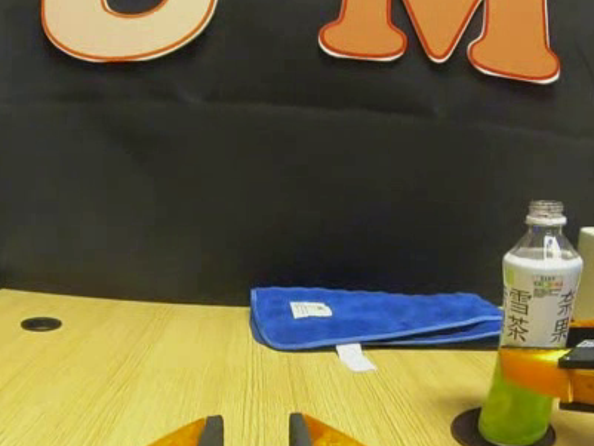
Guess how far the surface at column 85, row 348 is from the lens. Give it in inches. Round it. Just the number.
19
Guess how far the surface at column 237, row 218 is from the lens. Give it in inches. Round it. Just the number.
26
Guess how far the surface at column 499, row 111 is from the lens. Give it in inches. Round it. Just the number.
24
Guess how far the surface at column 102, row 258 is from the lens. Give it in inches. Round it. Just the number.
26
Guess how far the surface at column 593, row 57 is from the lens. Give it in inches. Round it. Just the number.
23
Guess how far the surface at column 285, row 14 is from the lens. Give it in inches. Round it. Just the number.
23
